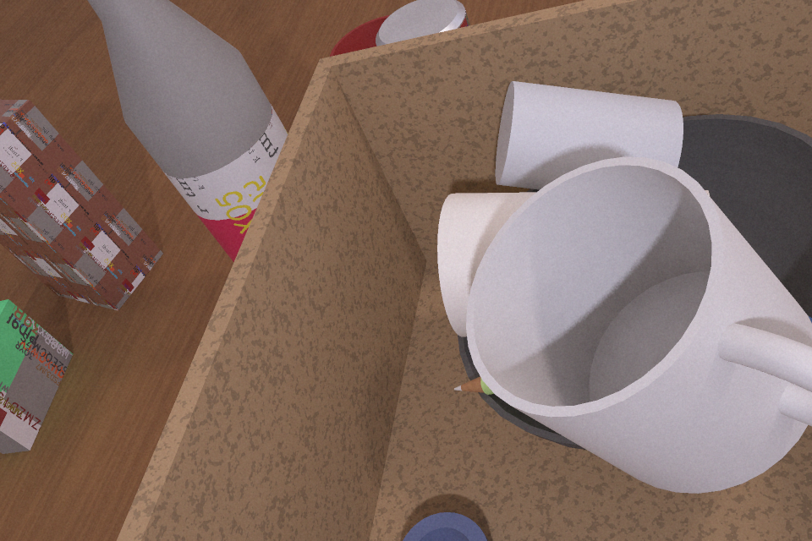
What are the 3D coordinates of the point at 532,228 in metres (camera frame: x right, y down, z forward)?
(0.043, -0.014, 0.250)

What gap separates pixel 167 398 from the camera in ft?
1.714

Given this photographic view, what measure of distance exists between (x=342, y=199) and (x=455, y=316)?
11.2cm

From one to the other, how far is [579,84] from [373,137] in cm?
12.5

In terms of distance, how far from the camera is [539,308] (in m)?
0.264

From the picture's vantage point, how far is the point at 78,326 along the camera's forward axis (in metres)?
0.615

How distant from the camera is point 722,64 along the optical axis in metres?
0.361

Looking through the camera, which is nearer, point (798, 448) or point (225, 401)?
point (225, 401)

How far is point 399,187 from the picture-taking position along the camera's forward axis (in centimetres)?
46.7

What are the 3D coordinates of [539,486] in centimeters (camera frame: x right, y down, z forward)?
(7.0, 11.3, 38.2)

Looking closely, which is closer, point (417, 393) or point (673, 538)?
point (673, 538)

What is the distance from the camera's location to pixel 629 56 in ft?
1.202

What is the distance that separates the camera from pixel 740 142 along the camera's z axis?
0.344 metres

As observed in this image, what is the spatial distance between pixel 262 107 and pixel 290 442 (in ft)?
0.646

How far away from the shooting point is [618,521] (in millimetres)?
356

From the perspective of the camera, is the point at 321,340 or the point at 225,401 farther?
the point at 321,340

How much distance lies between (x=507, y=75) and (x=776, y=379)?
0.758 ft
